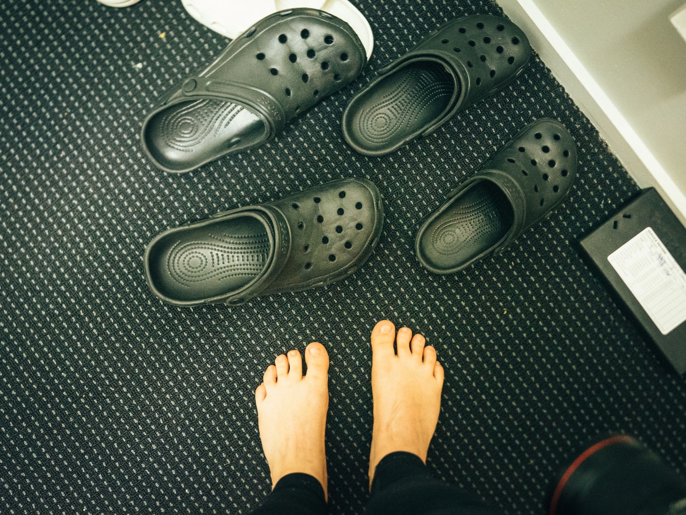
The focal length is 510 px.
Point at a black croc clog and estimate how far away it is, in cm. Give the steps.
Pixel: (268, 246)
Edge pixels: (148, 279), (383, 216)
Apparent span = √((383 − 148)² + (279 − 216)²) = 243 px
Actual span ≈ 29.0 cm
Depth = focal length × actual span / apparent span = 510 × 29.0 / 243 = 60.9 cm
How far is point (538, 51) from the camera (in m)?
0.632
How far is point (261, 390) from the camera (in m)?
0.636
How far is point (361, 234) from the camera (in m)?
0.611
